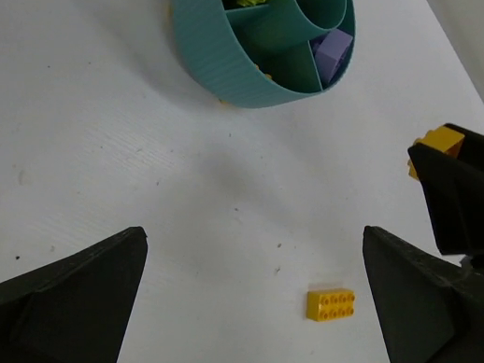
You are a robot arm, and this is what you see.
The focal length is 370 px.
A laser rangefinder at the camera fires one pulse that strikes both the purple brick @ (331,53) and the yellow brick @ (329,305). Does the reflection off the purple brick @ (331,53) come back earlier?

yes

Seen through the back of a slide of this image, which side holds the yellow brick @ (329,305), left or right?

left

